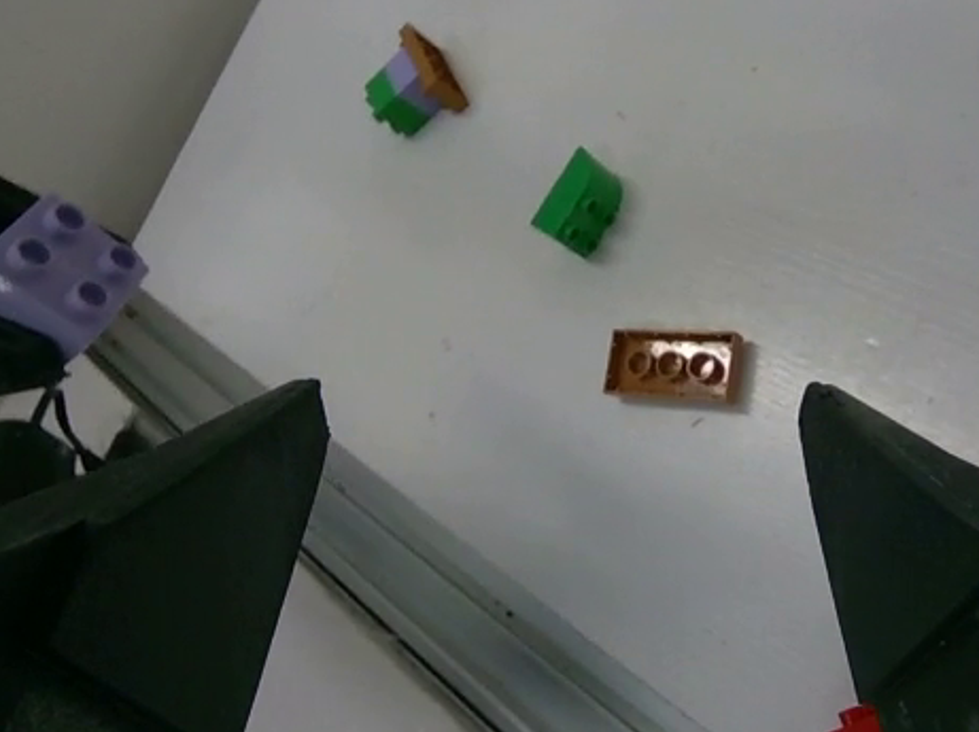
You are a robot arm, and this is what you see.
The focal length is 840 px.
Q: If you had to move the purple lego at (56, 274) by hand to line it up with the gripper, which sideways direction in the image would you move it? Answer in JSON.
A: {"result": "right"}
Q: Looking at the picture, is the pale purple block at (400, 73) down or up from the purple lego at (56, 274)? Just say which. Answer in JSON.
A: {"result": "up"}
Q: If the robot's other arm moved the pale purple block at (400, 73) into line with this gripper, toward which side of the image would it move it? Answer in JSON.
A: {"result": "right"}
Q: Does moving the purple lego at (56, 274) to where the pale purple block at (400, 73) is mean moving it farther from the camera or closer to the camera? Answer in JSON.
A: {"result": "farther"}
